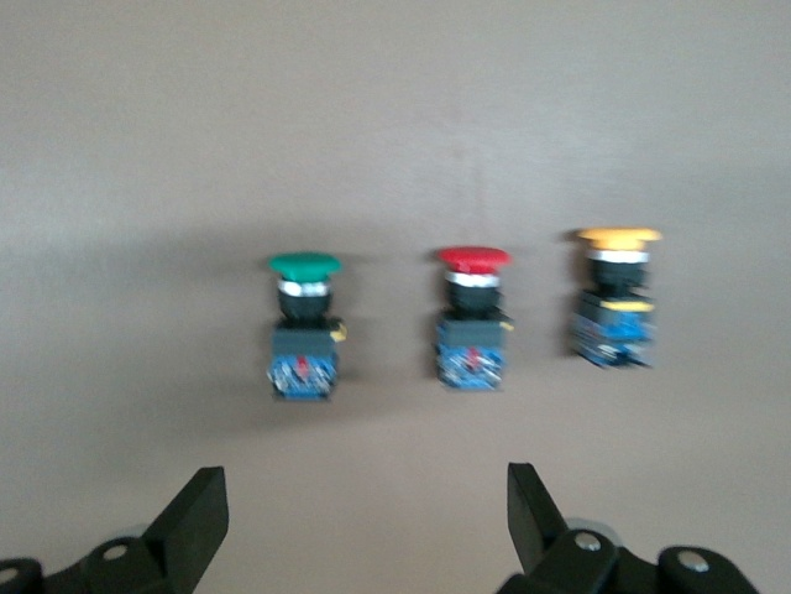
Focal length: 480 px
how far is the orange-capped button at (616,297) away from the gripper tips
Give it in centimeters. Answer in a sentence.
The distance separating the orange-capped button at (616,297) from the fingertips is 17.4 cm.
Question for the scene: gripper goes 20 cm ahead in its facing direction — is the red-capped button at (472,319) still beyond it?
nope
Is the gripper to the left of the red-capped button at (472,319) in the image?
yep
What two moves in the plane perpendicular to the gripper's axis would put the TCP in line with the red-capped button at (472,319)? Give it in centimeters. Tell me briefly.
You'd move 5.2 cm to the right and 3.7 cm up.
